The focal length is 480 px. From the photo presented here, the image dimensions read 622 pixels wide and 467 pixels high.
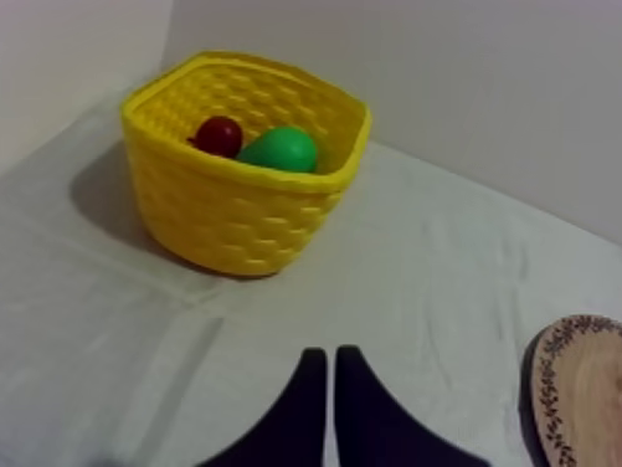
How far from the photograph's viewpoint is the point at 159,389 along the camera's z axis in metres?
0.292

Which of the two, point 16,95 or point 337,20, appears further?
point 337,20

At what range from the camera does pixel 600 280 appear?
0.505 meters

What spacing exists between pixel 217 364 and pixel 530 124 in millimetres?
499

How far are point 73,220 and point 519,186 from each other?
0.553 metres

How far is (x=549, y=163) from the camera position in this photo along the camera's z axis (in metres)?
0.598

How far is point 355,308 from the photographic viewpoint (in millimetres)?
392

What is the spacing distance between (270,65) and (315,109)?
0.070 metres

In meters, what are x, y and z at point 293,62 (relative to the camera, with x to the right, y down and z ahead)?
(-0.024, -0.230, 0.620)

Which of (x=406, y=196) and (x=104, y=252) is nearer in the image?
(x=104, y=252)

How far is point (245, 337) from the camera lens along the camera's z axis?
0.344m

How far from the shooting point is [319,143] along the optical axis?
0.483m

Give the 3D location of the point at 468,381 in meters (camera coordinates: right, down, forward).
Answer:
(0.123, 0.116, 0.349)

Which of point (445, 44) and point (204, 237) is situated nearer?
point (204, 237)

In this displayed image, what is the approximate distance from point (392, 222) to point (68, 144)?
379mm

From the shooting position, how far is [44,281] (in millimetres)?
337

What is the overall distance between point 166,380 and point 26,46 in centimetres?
35.7

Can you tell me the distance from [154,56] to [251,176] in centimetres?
43.2

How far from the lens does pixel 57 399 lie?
26.5 centimetres

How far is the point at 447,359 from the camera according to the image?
0.365 m

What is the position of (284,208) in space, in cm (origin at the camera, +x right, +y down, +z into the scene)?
(-1.8, -1.8, 33.4)
